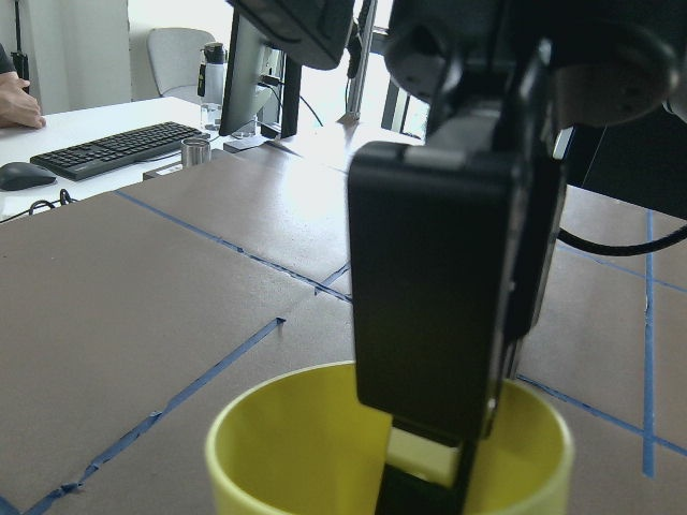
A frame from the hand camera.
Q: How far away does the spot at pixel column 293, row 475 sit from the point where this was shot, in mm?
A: about 139 mm
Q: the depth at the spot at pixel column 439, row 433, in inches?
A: about 4.5 in
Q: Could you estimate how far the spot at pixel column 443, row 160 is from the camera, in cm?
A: about 8.4 cm
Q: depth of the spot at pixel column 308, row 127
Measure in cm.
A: about 127.2 cm
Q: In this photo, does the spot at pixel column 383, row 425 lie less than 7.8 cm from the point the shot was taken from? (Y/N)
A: N
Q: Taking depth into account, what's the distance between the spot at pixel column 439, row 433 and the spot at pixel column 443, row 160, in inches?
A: about 2.5 in
